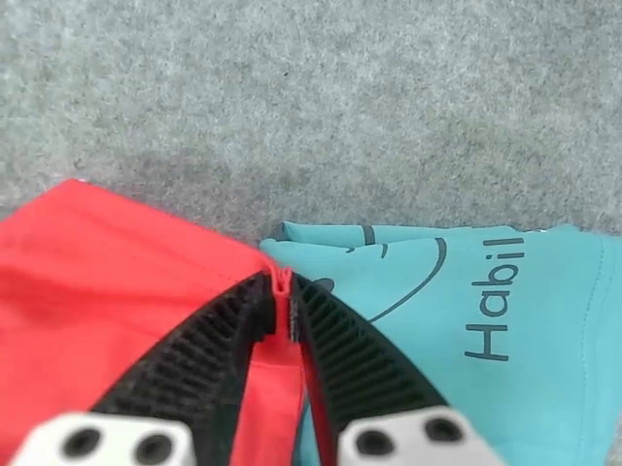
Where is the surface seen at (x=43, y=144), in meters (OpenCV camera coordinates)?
(-0.103, -0.033, 0.174)

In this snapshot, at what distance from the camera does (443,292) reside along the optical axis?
0.190 metres

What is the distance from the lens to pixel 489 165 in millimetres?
205

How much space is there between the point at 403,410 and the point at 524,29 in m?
0.189

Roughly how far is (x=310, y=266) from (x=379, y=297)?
0.035m

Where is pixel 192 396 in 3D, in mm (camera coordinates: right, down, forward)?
(-22, 33, 86)

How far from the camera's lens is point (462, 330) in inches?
7.70

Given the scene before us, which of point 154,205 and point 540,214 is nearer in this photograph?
point 154,205

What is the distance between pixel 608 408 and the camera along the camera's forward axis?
20.2cm

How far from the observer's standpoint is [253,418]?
0.181 metres

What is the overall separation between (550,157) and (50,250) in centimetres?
21.8

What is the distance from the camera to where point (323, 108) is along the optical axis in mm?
190

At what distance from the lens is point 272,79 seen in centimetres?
18.5

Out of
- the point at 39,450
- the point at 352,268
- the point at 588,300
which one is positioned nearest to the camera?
the point at 39,450

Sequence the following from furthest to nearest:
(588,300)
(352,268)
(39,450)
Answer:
(588,300)
(352,268)
(39,450)

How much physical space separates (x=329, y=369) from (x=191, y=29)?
0.483 feet

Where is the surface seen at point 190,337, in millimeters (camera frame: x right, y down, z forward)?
(-26, 25, 101)

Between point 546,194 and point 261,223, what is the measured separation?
136 millimetres

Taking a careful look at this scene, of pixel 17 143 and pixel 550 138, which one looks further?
pixel 550 138

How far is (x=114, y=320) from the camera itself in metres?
0.169

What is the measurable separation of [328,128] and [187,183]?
2.56 inches

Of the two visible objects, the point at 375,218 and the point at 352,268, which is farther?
the point at 375,218

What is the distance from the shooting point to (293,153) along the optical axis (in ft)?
0.625
